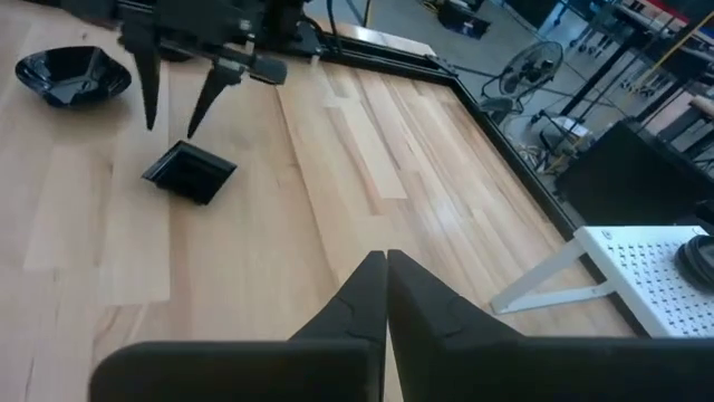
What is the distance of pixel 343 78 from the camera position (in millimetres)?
607

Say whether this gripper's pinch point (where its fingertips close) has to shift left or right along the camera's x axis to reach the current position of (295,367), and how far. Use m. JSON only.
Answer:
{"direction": "left", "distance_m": 0.016}

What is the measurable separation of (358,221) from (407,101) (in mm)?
323

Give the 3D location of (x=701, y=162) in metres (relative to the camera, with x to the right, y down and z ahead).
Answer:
(2.182, -0.259, 2.256)

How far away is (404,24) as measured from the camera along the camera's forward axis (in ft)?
11.863

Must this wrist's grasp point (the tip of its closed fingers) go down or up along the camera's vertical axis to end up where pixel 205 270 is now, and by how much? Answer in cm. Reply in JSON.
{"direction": "down", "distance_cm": 3.7}

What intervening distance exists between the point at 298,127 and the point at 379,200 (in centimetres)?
14.4

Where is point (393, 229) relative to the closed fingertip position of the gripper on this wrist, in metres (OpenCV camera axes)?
(0.035, 0.011, 0.309)

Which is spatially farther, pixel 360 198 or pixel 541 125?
pixel 541 125

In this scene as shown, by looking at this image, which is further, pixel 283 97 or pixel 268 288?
pixel 283 97

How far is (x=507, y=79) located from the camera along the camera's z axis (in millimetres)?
3167

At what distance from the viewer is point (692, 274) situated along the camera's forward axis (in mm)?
305

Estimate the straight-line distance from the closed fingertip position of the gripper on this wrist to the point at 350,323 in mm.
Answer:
48

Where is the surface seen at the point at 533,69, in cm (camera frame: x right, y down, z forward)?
(155.0, -115.2, 309.6)

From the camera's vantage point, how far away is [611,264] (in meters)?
0.284

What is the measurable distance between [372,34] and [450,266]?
0.572 metres

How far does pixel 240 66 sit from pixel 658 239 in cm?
42.9

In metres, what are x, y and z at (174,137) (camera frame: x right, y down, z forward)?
(-0.190, -0.070, 0.383)

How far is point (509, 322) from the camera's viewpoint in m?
0.391

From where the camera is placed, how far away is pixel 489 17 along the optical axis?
4.585 metres

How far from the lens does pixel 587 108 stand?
3503 mm

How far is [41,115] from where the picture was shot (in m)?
0.339

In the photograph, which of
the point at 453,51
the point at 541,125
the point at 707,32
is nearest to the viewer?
the point at 707,32

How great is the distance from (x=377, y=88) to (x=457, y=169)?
203mm

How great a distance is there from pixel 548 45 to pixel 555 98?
2.931ft

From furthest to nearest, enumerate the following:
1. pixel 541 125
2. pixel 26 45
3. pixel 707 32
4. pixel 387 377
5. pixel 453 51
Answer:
pixel 453 51, pixel 541 125, pixel 707 32, pixel 26 45, pixel 387 377
